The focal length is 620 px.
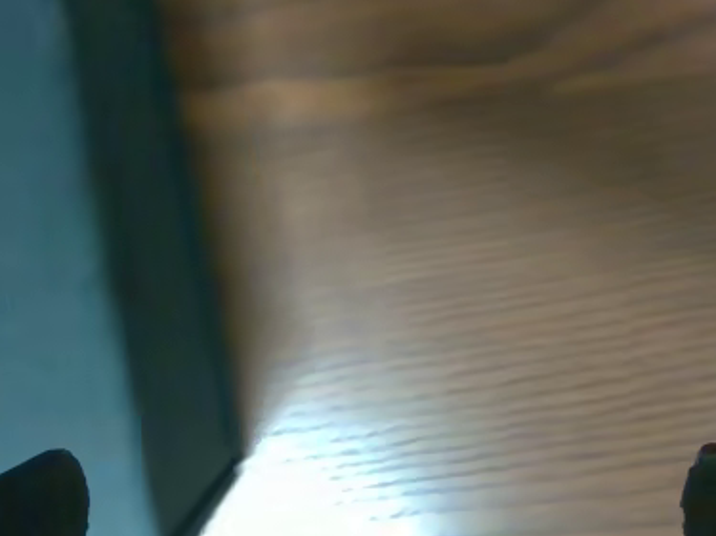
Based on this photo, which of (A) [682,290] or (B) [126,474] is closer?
(B) [126,474]

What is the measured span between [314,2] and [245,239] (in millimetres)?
90

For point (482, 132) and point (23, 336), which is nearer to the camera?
point (23, 336)

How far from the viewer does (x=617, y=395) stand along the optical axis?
223mm

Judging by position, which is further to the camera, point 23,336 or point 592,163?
point 592,163

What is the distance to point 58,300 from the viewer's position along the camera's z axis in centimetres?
15.4

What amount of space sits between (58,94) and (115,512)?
0.103m

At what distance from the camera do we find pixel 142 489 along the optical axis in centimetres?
15.2

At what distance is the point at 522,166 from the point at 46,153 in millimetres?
153

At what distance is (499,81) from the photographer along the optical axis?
22.3 cm

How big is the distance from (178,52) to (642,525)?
24.4 centimetres

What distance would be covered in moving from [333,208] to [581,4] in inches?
4.58

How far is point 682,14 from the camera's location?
0.716 feet

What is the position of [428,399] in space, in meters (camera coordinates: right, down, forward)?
(0.026, 0.048, 0.227)

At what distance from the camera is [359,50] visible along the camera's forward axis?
0.225m

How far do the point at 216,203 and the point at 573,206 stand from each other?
0.428 feet

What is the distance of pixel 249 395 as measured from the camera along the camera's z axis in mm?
230

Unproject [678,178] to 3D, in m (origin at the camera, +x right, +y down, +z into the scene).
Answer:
(0.117, -0.033, 0.220)

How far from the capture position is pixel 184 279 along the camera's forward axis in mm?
207

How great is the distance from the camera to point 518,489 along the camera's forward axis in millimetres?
226

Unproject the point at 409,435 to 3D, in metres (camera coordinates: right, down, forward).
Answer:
(0.019, 0.062, 0.228)
